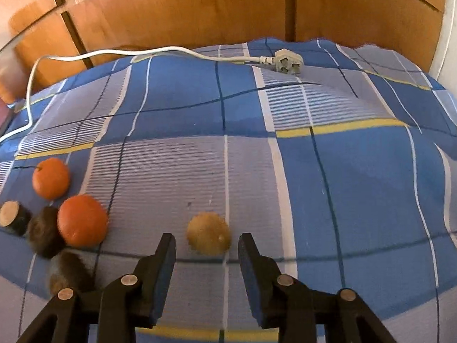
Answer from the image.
A gripper closing on the tan round fruit at (208, 234) needs an opening of about 2.6 centimeters.
Comparing the tan round fruit at (208, 234) and the blue checked cloth at (335, 182), the more distant object is the blue checked cloth.
